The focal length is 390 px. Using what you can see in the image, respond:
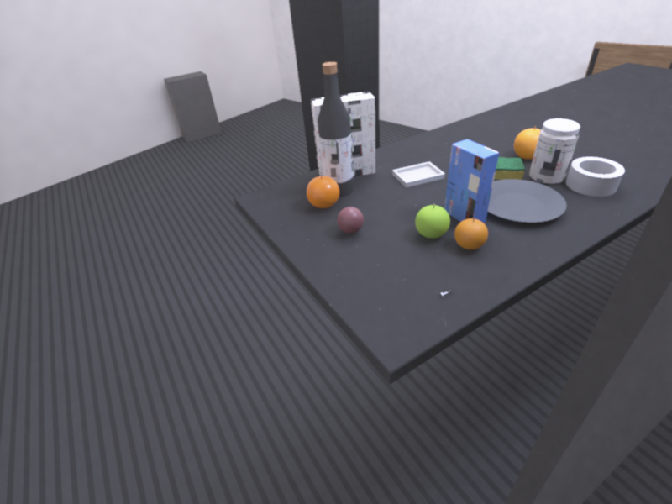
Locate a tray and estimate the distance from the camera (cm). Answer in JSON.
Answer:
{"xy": [417, 174], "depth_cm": 103.2}

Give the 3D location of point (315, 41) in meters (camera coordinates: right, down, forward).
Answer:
(-0.102, -1.047, 1.928)

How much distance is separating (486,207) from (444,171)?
25.3 cm

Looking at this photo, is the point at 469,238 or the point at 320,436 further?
the point at 320,436

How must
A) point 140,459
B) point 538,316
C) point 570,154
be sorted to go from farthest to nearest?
point 538,316 → point 140,459 → point 570,154

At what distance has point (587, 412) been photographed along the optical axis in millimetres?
265

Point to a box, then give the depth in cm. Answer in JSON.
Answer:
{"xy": [469, 181], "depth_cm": 78.2}

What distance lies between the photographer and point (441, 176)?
3.294 ft

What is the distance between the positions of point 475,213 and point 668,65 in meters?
2.169

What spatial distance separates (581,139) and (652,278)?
1.142 m

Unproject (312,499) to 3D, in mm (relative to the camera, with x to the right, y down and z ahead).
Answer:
(-77, 795, 1244)

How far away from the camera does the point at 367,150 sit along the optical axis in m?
1.016

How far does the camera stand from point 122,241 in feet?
8.181

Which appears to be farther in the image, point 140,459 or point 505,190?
point 140,459

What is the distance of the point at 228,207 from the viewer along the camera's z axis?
273.1 centimetres

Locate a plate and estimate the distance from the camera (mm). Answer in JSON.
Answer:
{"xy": [525, 201], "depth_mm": 890}

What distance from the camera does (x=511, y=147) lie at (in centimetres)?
112.6

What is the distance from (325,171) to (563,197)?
54.3 centimetres

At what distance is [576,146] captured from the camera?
43.31 inches

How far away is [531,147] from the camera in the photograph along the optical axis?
1.012 metres
